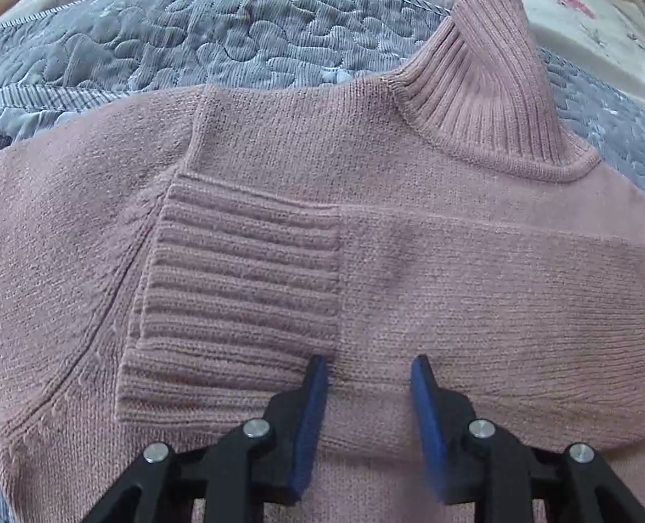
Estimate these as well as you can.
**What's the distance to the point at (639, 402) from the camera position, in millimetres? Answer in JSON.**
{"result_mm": 110}

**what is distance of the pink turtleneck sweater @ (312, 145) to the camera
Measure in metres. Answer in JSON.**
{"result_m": 0.147}

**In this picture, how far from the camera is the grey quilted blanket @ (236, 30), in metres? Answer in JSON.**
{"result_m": 0.177}

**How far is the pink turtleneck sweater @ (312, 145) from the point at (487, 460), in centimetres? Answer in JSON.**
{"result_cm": 13.8}

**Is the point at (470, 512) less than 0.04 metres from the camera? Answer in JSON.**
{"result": false}

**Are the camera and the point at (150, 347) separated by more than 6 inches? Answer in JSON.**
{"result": false}

